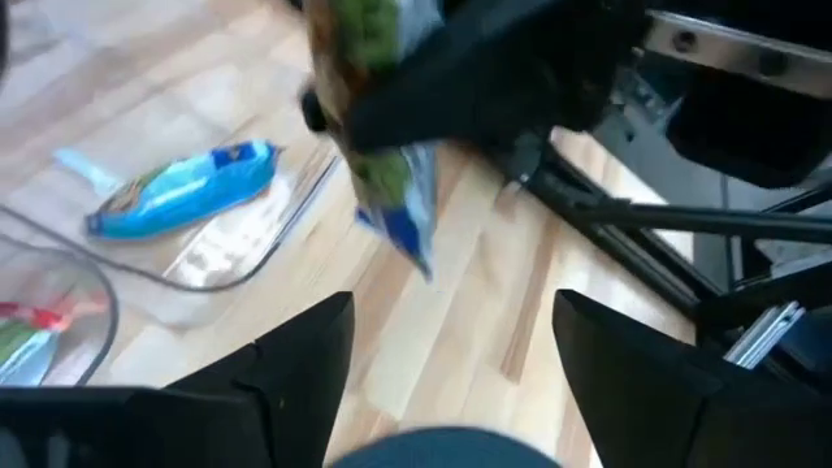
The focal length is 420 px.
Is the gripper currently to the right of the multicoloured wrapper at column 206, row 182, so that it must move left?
yes

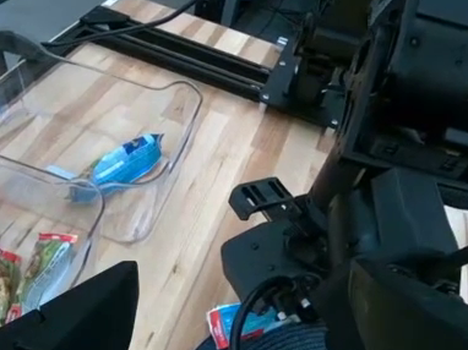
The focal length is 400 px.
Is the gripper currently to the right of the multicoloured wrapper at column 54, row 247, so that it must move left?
yes

